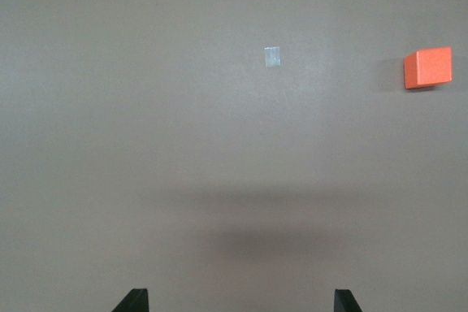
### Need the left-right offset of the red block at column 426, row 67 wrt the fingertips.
right by 9.8 in

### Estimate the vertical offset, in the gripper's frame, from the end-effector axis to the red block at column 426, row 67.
up by 7.7 in

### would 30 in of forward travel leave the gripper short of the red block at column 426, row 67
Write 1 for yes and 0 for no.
0

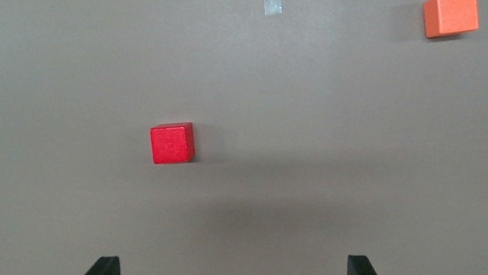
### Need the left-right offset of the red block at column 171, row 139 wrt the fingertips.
left by 4.3 in

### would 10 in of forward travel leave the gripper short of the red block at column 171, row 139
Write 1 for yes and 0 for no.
1

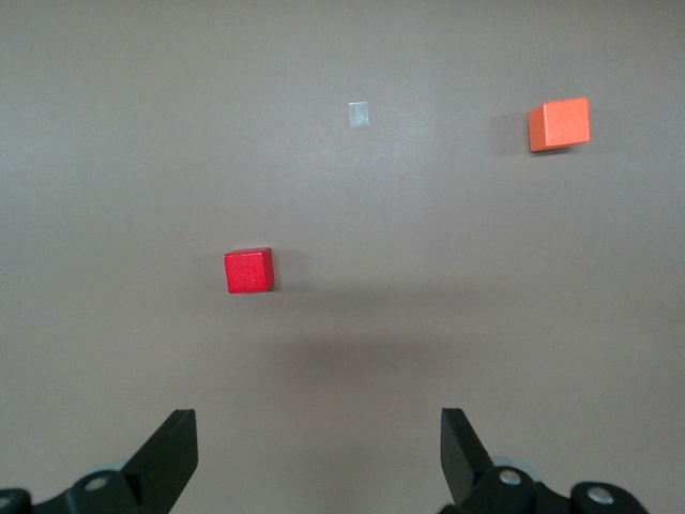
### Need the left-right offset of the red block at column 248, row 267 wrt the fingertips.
left by 4.3 in

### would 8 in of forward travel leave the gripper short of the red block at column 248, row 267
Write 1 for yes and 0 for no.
1

